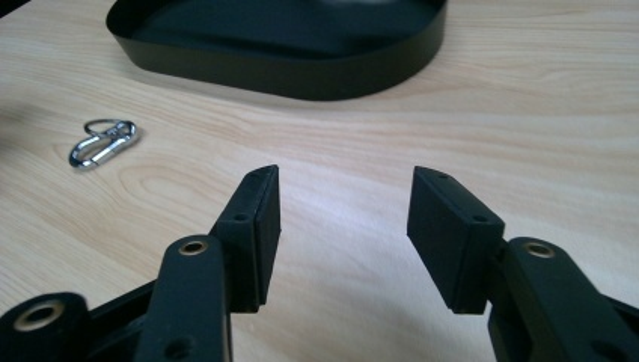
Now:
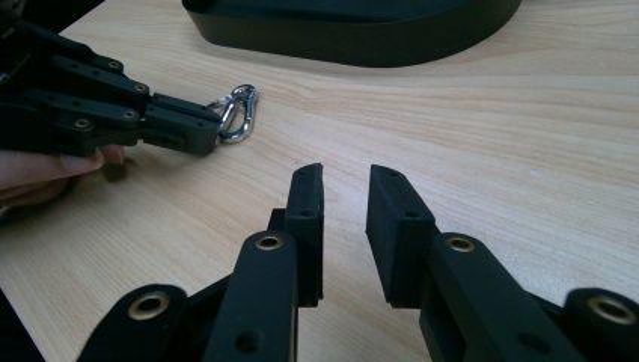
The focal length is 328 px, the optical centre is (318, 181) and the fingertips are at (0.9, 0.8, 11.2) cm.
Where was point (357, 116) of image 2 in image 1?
[298, 152]
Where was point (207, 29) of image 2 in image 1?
[136, 54]
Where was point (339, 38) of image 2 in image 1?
[278, 72]
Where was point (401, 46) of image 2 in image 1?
[338, 81]
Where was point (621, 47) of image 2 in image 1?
[525, 89]
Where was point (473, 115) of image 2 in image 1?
[407, 151]
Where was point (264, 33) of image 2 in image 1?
[200, 63]
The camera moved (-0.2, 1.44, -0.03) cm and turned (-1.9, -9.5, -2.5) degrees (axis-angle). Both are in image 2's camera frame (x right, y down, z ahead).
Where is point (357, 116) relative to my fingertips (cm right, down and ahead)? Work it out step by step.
In image 1: (298, 152)
Lens distortion: small
Without the rotation = (298, 152) rotated by (1.9, 9.5, 2.5) degrees = (354, 141)
Disparity in y = 141 - 116 = 25 px
Pixels from centre = 141 - 181 = -40 px
Depth = (focal length * move down - pixels from centre * move ahead) / disparity = (328 * 1.44 - (-40) * (-0.03)) / 25 = (472.32 - 1.2) / 25 = 471.12 / 25 = 18.8 cm
Right of the camera = (x - centre x) * depth / focal length = (357 - 318) * 18.8 / 328 = 2.2 cm
Down from the camera = (y - centre y) * depth / focal length = (116 - 181) * 18.8 / 328 = -3.7 cm
Offset = (right, down, depth) - fingertips = (2.2, -3.7, 18.8) - (0.9, 0.8, 11.2) = (1.3, -4.5, 7.6) cm
Between the fingers? no
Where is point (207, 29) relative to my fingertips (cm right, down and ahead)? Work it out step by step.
In image 1: (136, 54)
Lens distortion: small
Without the rotation = (136, 54) rotated by (1.9, 9.5, 2.5) degrees = (205, 45)
Disparity in y = 45 - 29 = 16 px
Pixels from centre = 45 - 181 = -136 px
Depth = (focal length * move down - pixels from centre * move ahead) / disparity = (328 * 1.44 - (-136) * (-0.03)) / 16 = (472.32 - 4.08) / 16 = 468.24 / 16 = 29.3 cm
Right of the camera: about -9.9 cm
Down from the camera: about -13.7 cm
Offset = (right, down, depth) - fingertips = (-9.9, -13.7, 29.3) - (0.9, 0.8, 11.2) = (-10.8, -14.5, 18.1) cm
Between the fingers? no
